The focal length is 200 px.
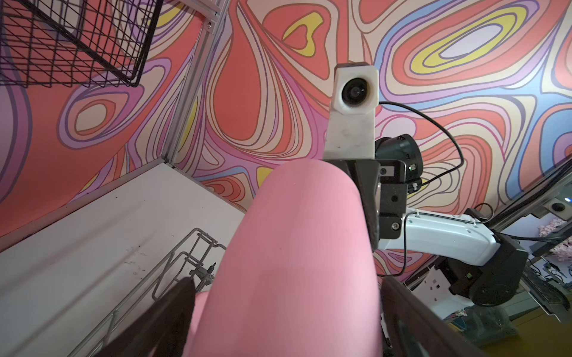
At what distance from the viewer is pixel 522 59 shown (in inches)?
18.83

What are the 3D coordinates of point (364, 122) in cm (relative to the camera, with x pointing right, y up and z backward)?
(6.5, 4.2, -17.1)

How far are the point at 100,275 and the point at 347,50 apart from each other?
2.331 feet

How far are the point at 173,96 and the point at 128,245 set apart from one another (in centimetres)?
39.5

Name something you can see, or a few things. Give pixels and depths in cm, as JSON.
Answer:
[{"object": "white table", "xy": [92, 231], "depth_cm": 41.3}]

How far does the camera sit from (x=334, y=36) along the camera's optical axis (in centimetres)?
51.5

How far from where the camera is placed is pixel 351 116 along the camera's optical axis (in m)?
0.171

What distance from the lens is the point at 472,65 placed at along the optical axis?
49.5 cm

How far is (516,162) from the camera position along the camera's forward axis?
1.889 feet

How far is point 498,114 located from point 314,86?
1.623 feet

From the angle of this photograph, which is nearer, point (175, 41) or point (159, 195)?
point (175, 41)

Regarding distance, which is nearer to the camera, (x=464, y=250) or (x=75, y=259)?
(x=464, y=250)

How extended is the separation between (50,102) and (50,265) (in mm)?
258

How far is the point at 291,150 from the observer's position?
64.9 cm

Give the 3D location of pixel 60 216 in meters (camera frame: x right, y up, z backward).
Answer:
(-0.465, -0.079, -0.408)

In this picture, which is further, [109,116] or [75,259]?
[109,116]

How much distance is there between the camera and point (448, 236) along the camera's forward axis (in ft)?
1.004

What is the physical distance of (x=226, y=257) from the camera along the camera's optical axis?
0.085 meters
